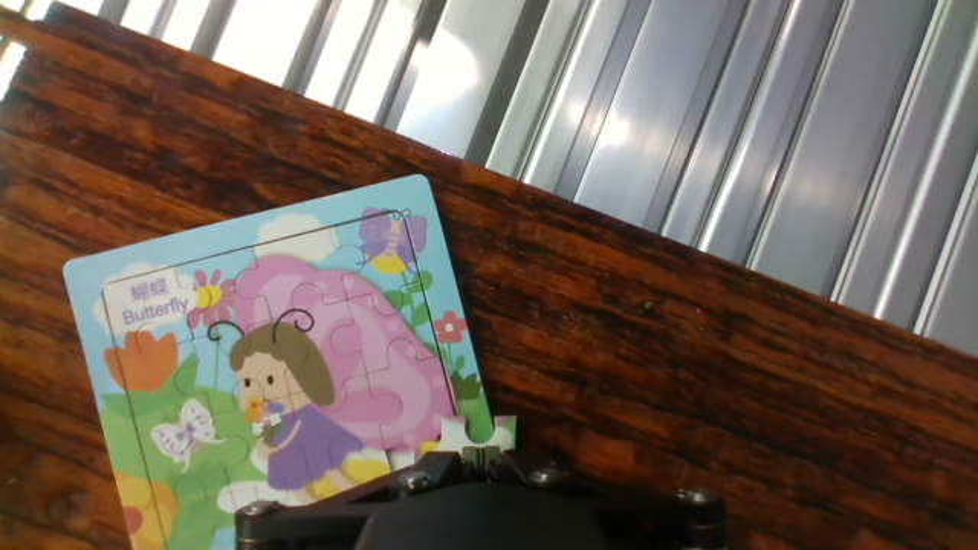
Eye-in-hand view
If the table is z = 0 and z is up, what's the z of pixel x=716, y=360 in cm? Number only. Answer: 0.0
